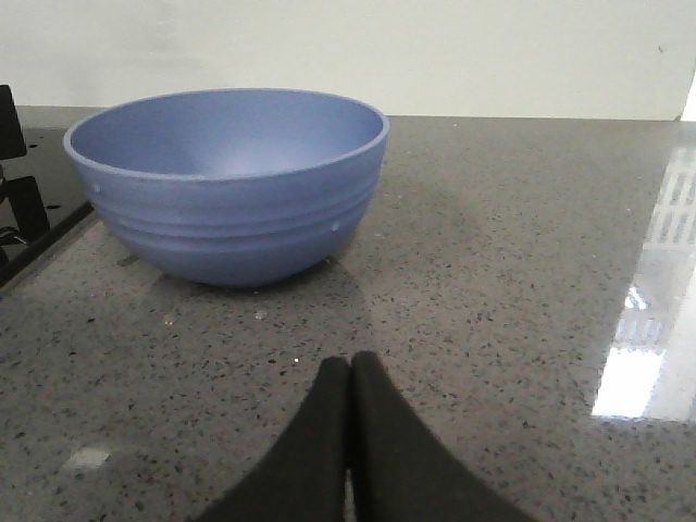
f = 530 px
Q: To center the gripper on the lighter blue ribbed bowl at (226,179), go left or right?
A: Left
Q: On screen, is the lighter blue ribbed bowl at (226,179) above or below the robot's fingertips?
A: Above
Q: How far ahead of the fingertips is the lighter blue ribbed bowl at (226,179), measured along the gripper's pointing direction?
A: About 92 mm
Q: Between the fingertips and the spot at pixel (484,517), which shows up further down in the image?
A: The spot at pixel (484,517)
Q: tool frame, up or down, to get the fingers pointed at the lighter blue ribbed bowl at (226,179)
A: Up
